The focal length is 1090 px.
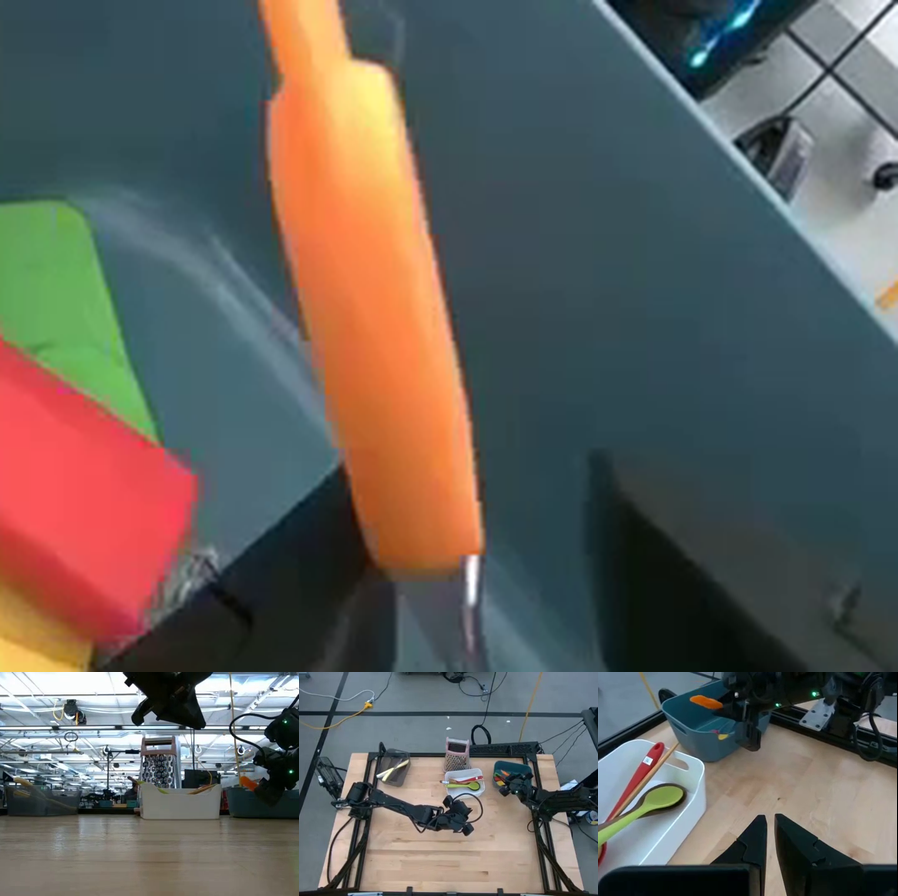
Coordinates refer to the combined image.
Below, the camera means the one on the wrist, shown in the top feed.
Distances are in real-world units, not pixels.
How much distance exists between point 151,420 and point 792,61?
2885 millimetres

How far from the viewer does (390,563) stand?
79mm

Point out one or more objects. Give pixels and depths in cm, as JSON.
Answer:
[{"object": "orange-headed spatula", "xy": [377, 302], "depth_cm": 7.2}]

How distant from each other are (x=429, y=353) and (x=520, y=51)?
0.326ft

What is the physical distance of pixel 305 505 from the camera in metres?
0.090

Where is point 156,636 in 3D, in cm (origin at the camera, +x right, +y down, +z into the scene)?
(-1.8, 1.9, 6.7)

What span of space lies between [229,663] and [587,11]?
120 millimetres

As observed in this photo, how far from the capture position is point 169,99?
0.174 metres

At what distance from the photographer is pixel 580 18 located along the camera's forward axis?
0.519 feet

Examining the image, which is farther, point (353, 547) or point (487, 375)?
point (487, 375)

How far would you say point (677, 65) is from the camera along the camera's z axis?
2.279 metres

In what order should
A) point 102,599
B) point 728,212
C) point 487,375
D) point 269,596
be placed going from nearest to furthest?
1. point 269,596
2. point 102,599
3. point 728,212
4. point 487,375

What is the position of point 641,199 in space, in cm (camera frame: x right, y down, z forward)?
(2.9, -2.1, 16.6)

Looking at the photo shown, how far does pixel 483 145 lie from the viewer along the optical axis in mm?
171

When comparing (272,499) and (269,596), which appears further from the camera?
(272,499)

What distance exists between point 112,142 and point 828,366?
0.384 ft

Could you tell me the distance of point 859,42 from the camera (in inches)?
106.90

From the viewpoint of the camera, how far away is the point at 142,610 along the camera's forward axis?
13.0cm
